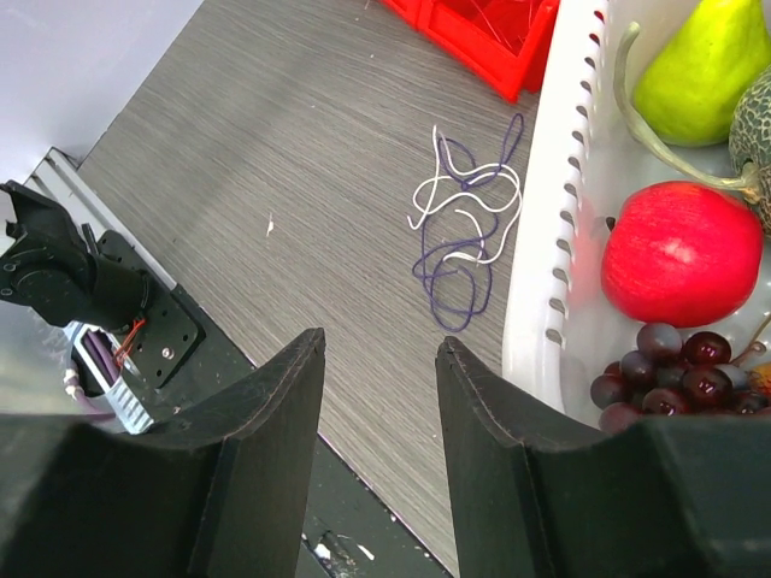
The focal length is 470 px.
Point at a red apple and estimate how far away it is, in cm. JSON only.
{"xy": [681, 259], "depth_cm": 22.1}
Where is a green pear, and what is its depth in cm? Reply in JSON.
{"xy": [689, 90], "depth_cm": 25.4}
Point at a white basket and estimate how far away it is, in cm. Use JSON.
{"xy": [563, 331], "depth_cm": 17.7}
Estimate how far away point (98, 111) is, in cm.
63.1
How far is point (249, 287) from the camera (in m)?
0.421
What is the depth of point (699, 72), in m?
0.248
